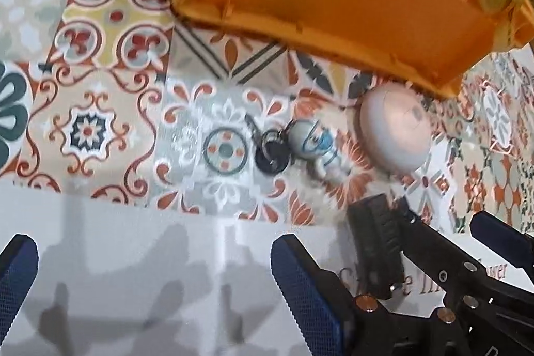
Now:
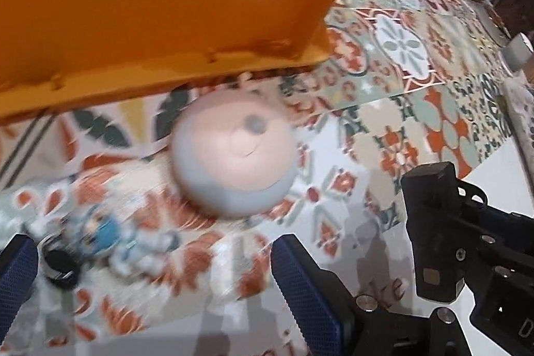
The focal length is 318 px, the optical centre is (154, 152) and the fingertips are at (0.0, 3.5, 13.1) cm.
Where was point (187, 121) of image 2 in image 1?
[381, 93]
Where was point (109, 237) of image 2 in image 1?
[327, 143]
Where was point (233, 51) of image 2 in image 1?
[405, 64]
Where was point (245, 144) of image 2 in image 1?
[411, 123]
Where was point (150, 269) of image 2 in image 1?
[334, 180]
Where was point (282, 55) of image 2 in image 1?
[430, 81]
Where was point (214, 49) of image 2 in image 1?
[396, 56]
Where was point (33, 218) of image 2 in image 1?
[258, 113]
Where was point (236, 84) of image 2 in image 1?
[403, 85]
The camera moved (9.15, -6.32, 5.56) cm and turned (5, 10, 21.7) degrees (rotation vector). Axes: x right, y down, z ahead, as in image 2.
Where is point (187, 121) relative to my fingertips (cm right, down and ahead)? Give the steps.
Match in image 1: (381, 93)
Lens distortion: too large to triangulate
Estimated depth ≈ 16.3 cm
Right of the camera = (x - centre x) × depth / focal length = (187 - 154) × 16.3 / 318 = 1.7 cm
Down from the camera = (y - centre y) × depth / focal length = (121 - 152) × 16.3 / 318 = -1.6 cm
From the fingertips = (right, down, depth) - fingertips = (1.7, -1.6, 16.3) - (0.0, 3.5, 13.1) = (1.7, -5.1, 3.2) cm
Would closing now pinch that exact spot? no
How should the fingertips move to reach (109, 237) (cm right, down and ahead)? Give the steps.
Match in image 1: (327, 143)
Lens distortion: too large to triangulate
Estimated depth ≈ 14.2 cm
Right of the camera = (x - centre x) × depth / focal length = (109 - 154) × 14.2 / 318 = -2.0 cm
Down from the camera = (y - centre y) × depth / focal length = (237 - 152) × 14.2 / 318 = 3.8 cm
From the fingertips = (right, down, depth) - fingertips = (-2.0, 3.8, 14.2) - (0.0, 3.5, 13.1) = (-2.0, 0.3, 1.1) cm
Would closing now pinch that exact spot? maybe
